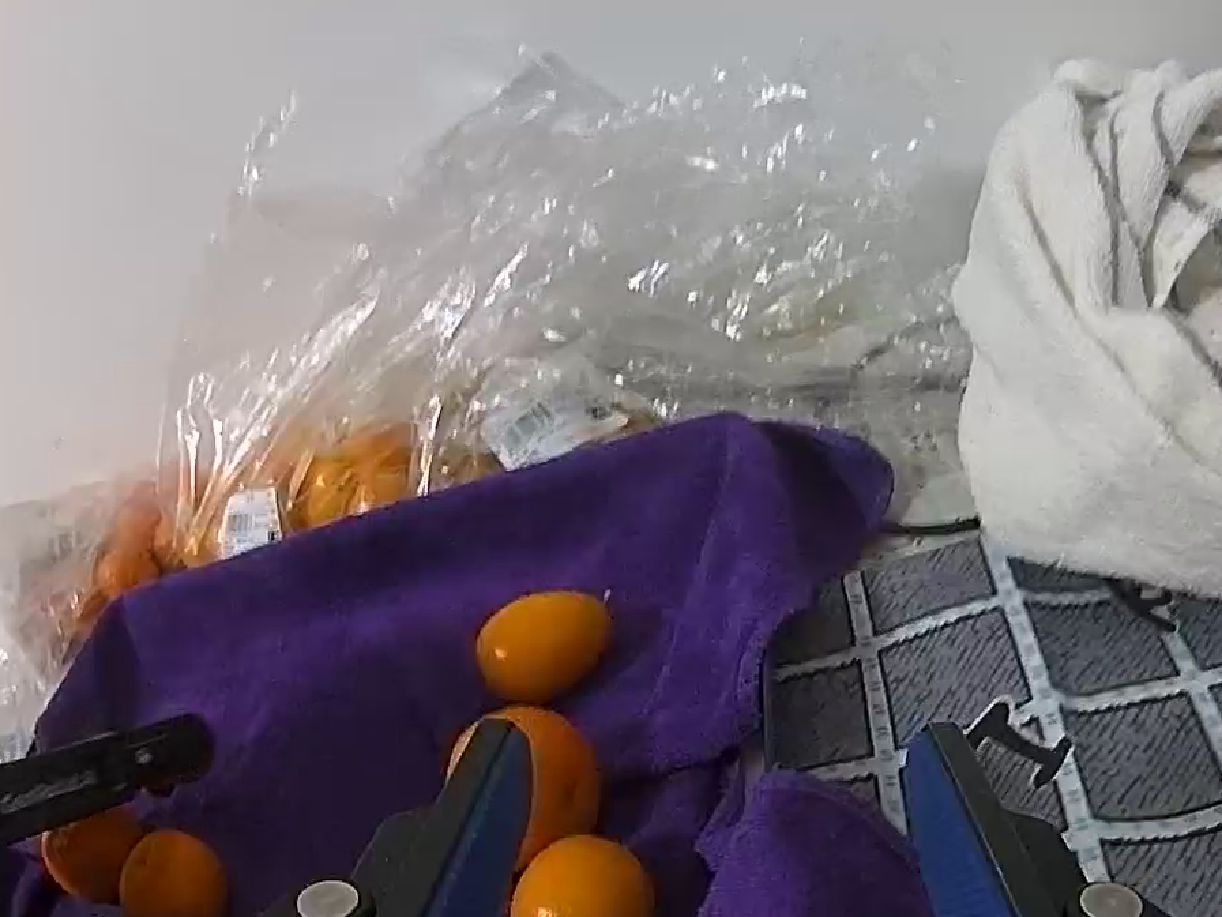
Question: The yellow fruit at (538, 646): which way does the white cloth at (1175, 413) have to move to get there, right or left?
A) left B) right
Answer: A

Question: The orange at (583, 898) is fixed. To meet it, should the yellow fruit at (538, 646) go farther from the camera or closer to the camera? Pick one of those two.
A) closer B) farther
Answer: A

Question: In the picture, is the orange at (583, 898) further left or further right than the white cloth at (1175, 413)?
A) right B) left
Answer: B

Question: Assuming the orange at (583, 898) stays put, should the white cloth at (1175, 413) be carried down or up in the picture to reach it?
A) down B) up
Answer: A

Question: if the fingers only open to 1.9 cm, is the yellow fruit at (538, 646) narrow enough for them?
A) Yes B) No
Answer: B

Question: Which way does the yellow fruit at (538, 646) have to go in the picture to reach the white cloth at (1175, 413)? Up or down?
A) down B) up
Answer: B

